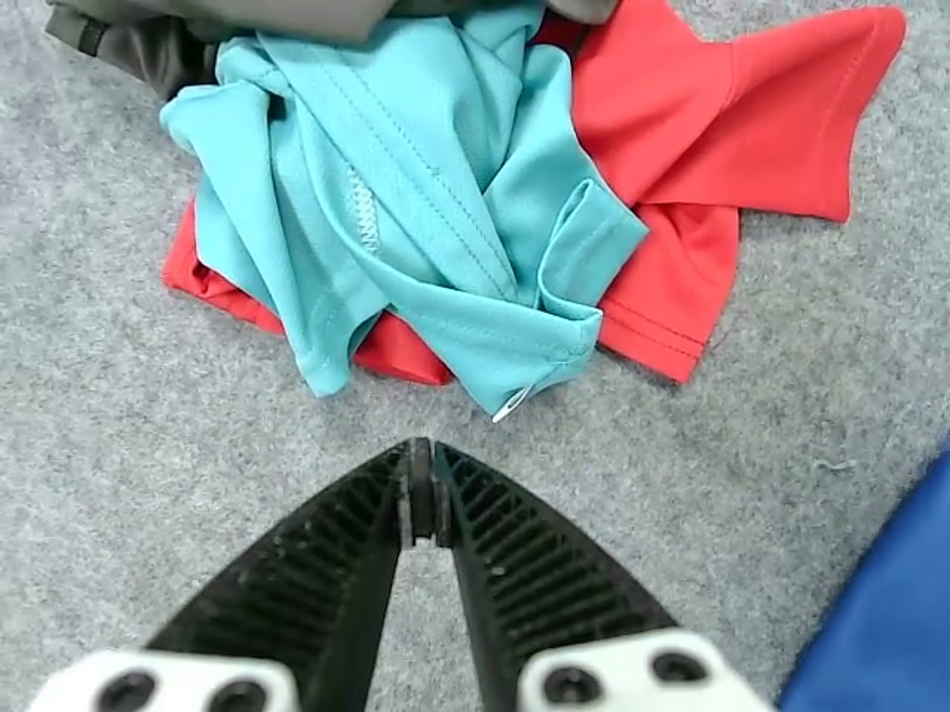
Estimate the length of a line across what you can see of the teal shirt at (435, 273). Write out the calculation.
Actual size ≈ 12.6 cm
Edges: (332, 47), (499, 411)
Size in pixels = √((499 - 332)² + (411 - 47)²) = 400 px
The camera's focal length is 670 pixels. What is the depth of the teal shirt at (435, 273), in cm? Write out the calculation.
Depth = focal length · actual size / size in pixels = 670 · 12.6 / 400 = 21.1 cm
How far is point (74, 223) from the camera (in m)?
0.262
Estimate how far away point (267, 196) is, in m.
0.202
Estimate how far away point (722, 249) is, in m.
0.262
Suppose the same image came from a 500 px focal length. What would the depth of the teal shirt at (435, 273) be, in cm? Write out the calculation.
Depth = focal length · actual size / size in pixels = 500 · 12.6 / 400 = 15.8 cm
